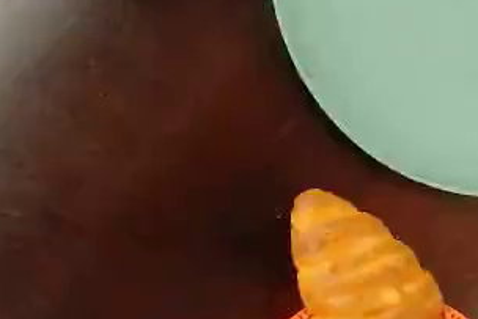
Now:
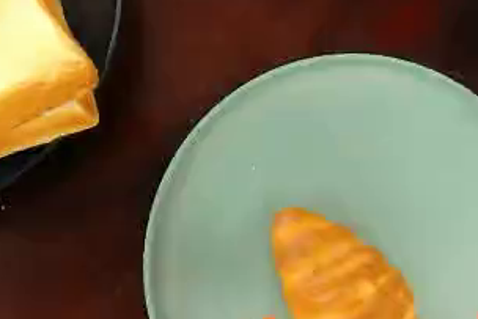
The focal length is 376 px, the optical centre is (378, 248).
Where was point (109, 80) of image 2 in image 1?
out of view
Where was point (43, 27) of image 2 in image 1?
out of view
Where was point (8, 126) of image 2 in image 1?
out of view
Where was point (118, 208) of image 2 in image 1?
out of view
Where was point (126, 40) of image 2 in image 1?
out of view
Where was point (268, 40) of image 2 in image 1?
out of view
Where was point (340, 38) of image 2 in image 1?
out of view
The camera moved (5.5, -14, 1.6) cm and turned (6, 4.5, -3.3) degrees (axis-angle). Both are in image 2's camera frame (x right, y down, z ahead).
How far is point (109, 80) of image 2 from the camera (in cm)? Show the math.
Match in image 1: out of view, so can't triangulate
Depth ≈ 21.1 cm
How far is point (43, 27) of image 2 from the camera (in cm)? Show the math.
Match in image 1: out of view, so can't triangulate
Depth ≈ 15.7 cm
